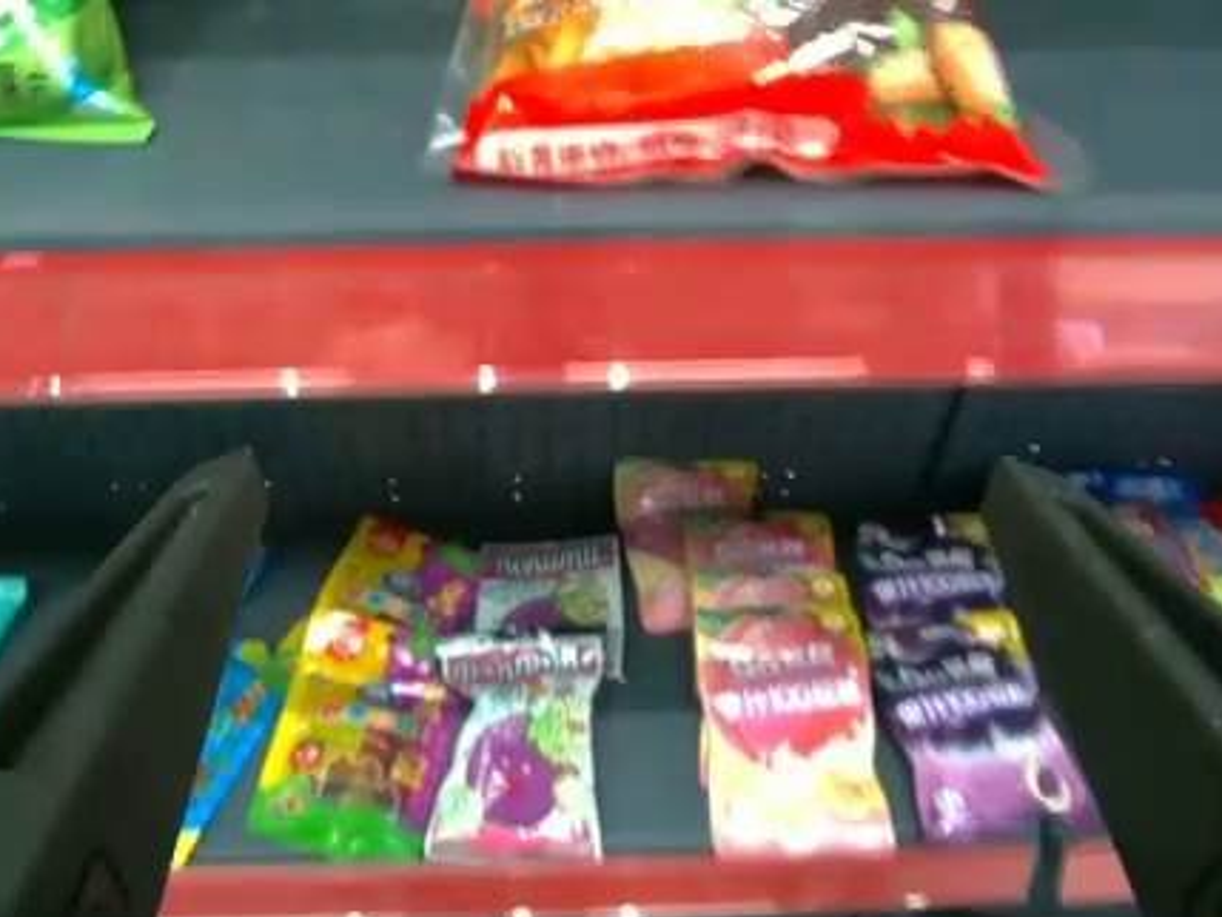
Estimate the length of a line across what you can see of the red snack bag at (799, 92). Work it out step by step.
True span ≈ 16.2 cm
Opposite edges: (462, 92), (1006, 92)
Span in the image = 1006 − 462 = 544 px
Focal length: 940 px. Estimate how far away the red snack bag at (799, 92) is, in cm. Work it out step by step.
Distance from the camera = focal length × true span / span in the image = 940 × 16.2 / 544 = 28.0 cm
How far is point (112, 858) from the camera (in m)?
0.084
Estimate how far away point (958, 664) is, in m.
0.643
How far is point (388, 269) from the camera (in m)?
0.262
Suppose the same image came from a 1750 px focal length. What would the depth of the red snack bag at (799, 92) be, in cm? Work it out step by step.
Distance from the camera = focal length × true span / span in the image = 1750 × 16.2 / 544 = 52.1 cm
